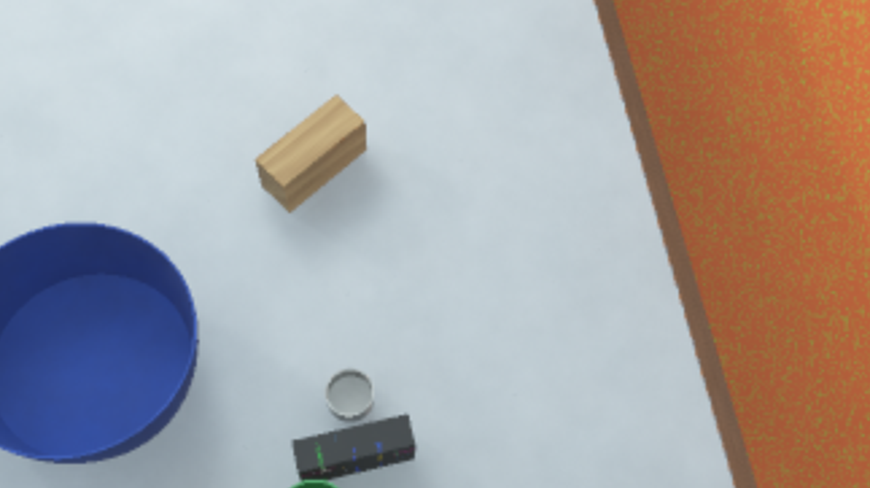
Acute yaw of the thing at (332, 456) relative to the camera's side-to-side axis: 13°
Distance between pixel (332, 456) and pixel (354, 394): 7 cm
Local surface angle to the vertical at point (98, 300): 90°
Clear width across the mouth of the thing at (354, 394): 3 cm
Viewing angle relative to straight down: 23°
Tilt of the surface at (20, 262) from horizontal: 81°
